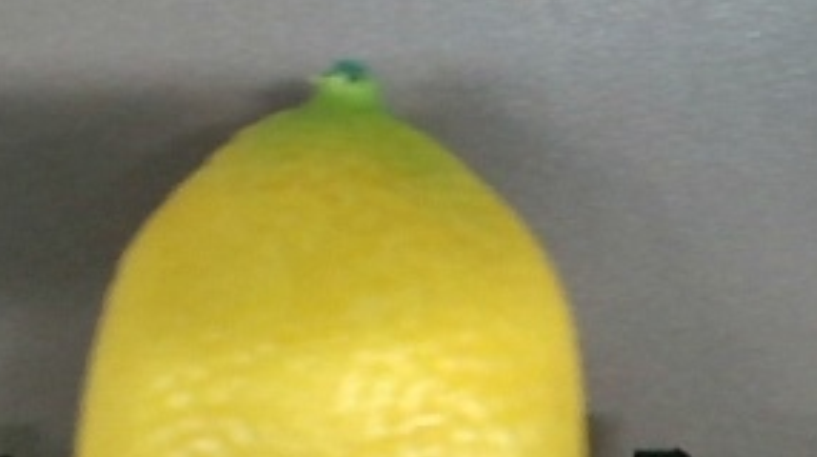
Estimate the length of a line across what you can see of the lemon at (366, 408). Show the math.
Real size: about 5.3 cm
Endpoints: (84, 408), (581, 408)
Size in the image = 581 - 84 = 497 px
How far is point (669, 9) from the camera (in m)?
0.160
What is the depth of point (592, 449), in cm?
16.1
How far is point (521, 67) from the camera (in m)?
0.160
